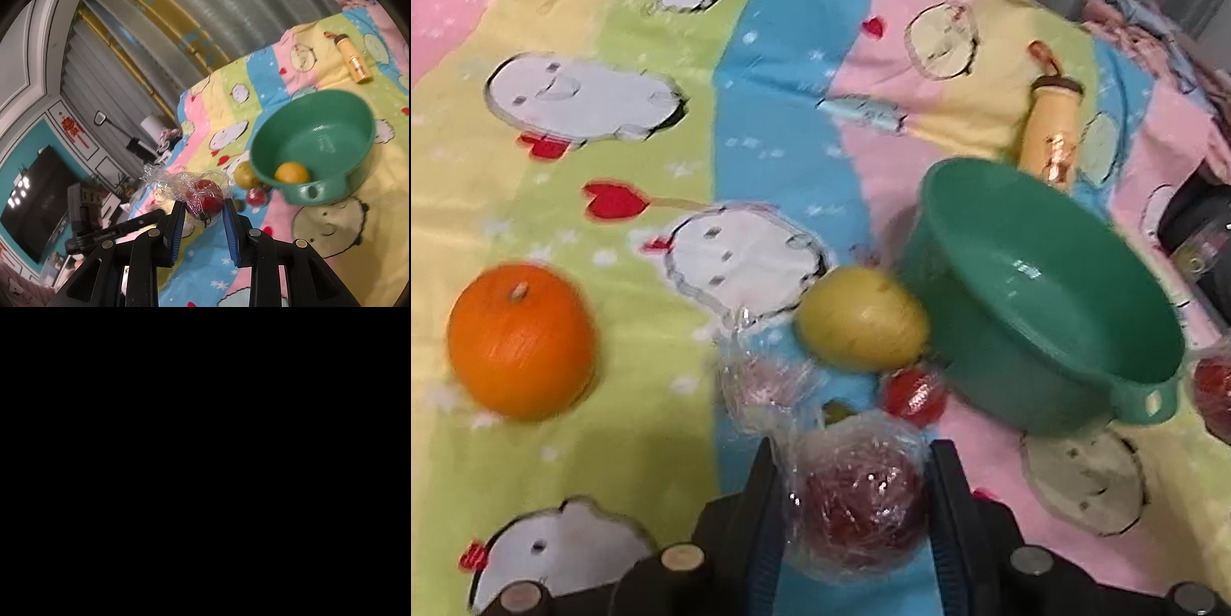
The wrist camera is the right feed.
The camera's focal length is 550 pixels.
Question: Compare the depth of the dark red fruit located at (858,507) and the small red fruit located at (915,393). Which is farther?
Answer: The small red fruit

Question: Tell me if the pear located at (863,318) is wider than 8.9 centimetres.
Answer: No

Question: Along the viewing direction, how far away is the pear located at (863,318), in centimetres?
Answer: 25.9 centimetres

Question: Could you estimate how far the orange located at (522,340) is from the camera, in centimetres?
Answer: 16.9 centimetres

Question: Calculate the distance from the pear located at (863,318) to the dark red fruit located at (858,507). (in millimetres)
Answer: 155 millimetres

